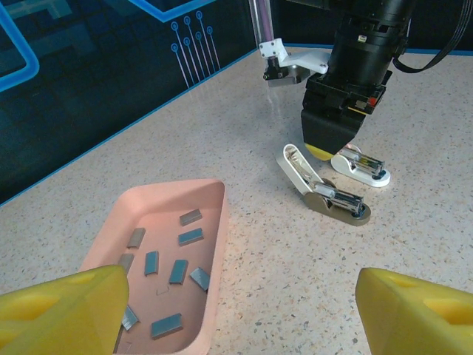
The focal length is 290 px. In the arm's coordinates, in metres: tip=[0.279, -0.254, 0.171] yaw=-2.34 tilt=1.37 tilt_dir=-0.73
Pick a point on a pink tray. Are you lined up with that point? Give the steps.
Pink tray: pixel (153, 207)
Spot straight below the gripper: below the image
Error right in the image ≈ -0.140 m
Error up in the image ≈ 0.204 m
Image right, in the arm's axes = (cos(yaw), sin(yaw)) = (cos(-2.34), sin(-2.34)) = (-0.696, -0.718)
Image up, in the arm's axes = (-sin(yaw), cos(yaw)) = (0.718, -0.696)
Move = error right × image right + error up × image up = -0.140 × (-0.696, -0.718) + 0.204 × (0.718, -0.696) = (0.244, -0.041) m
Target = tip + move = (0.279, -0.254) + (0.244, -0.041) = (0.523, -0.295) m
Distance to move = √(0.244² + (-0.041)²) = 0.247 m
Lined up (within 0.02 m)? 0.247 ≥ 0.02, so no
